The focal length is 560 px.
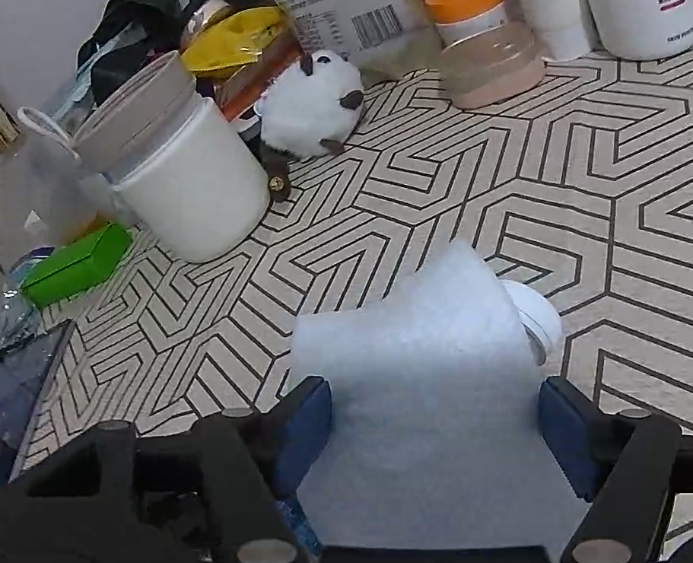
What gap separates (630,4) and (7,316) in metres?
0.606

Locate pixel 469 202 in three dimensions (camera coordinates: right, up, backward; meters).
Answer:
(0.066, 0.042, -0.297)

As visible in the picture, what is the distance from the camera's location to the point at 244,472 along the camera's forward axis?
0.252 ft

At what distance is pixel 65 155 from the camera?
0.557 meters

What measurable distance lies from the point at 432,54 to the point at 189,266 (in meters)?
0.261

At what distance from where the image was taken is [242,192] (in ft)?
1.271

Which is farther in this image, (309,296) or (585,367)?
(309,296)

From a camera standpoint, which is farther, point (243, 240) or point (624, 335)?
point (243, 240)

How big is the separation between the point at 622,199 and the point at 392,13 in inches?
10.78

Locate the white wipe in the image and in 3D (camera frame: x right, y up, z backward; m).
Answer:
(421,364), at (0.018, -0.020, -0.134)

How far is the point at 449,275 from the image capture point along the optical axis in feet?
0.490

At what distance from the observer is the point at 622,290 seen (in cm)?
20.6

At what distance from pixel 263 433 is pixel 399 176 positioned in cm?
27.5

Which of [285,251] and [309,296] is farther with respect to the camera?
[285,251]

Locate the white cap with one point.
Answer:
(538, 315)

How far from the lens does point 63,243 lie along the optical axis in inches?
23.78

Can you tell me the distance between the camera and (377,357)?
137 millimetres

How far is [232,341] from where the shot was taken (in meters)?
0.320

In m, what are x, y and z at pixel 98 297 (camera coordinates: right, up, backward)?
(-0.230, -0.016, -0.487)
